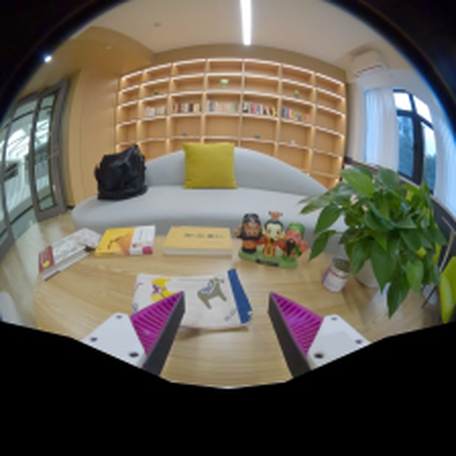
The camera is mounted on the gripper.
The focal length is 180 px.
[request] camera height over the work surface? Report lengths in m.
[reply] The camera is at 0.314 metres.
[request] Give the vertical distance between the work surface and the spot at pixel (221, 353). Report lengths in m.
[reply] Its height is 0.000 metres.
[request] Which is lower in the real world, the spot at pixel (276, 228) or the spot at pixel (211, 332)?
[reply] It's the spot at pixel (211, 332).
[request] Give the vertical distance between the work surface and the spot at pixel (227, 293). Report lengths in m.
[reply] Its height is 0.017 metres.
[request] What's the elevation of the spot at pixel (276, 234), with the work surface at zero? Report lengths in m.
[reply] Its height is 0.090 metres.
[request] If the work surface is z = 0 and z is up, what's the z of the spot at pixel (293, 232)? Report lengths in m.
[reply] It's 0.099 metres up.
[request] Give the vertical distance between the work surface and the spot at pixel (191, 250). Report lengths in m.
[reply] It's 0.017 metres up.
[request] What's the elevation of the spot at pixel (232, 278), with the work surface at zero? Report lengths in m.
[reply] It's 0.033 metres up.
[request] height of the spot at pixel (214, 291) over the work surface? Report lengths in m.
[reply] Its height is 0.018 metres.
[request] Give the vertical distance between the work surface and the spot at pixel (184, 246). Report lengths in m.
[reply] It's 0.025 metres up.
